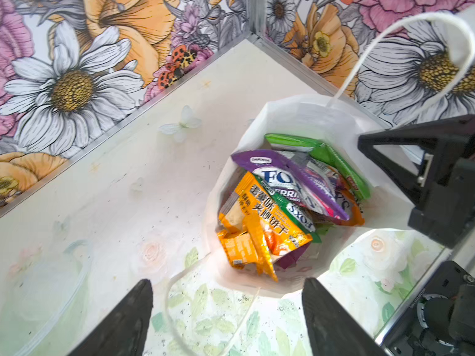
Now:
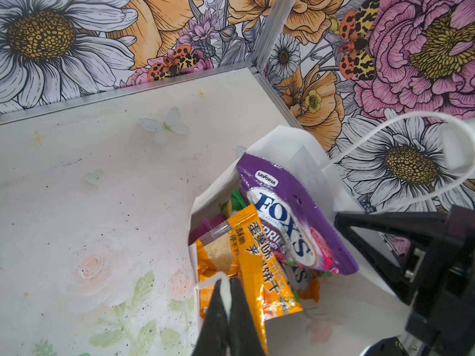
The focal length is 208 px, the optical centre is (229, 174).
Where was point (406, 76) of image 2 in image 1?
out of view
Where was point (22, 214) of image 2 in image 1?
[99, 224]
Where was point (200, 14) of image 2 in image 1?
[181, 12]
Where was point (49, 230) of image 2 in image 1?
[118, 232]
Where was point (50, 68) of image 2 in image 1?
[87, 112]
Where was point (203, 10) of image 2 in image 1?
[182, 7]
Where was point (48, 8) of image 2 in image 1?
[68, 69]
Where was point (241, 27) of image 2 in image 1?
[225, 2]
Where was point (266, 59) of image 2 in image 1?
[264, 20]
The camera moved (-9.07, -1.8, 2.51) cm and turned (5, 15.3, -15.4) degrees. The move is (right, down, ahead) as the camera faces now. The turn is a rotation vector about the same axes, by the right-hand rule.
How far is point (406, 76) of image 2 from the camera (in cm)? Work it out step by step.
In image 1: out of view, so can't triangulate
Estimated depth ≈ 44.3 cm
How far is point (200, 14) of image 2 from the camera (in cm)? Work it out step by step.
In image 1: (181, 12)
Lens distortion: small, but non-square pixels can throw off triangulation
Estimated depth ≈ 50.5 cm
